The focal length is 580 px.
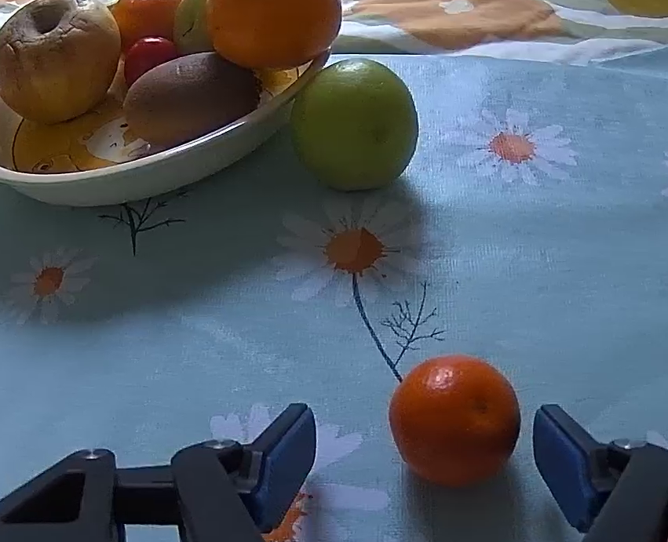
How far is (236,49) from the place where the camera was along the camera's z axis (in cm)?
23.9

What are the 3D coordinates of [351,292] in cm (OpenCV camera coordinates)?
(0.6, 0.8, 21.1)

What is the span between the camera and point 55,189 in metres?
0.222

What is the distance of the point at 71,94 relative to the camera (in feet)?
0.880

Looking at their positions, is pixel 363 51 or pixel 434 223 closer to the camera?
pixel 434 223

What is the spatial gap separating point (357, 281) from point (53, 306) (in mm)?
123

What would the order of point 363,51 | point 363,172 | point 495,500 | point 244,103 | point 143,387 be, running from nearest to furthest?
point 495,500 → point 143,387 → point 363,172 → point 244,103 → point 363,51

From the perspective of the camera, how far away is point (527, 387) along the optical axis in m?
0.180

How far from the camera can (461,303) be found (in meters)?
0.205

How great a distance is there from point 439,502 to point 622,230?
13.9 cm

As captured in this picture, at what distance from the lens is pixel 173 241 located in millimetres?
236

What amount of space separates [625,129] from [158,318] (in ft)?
0.787

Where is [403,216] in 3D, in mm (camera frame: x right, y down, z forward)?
(28, -22, 236)

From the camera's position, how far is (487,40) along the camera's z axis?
693mm

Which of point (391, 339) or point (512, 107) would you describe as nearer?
point (391, 339)

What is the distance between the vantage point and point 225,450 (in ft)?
0.337

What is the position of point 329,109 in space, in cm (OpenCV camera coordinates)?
(-0.3, -6.2, 22.1)

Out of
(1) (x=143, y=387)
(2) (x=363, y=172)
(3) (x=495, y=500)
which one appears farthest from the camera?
(2) (x=363, y=172)

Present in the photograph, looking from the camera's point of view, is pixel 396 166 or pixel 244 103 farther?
pixel 244 103

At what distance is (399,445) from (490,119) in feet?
0.610

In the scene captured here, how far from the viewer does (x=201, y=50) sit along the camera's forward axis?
0.279 m

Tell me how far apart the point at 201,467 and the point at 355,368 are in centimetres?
10.2

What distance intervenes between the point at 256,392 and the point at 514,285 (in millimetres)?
100
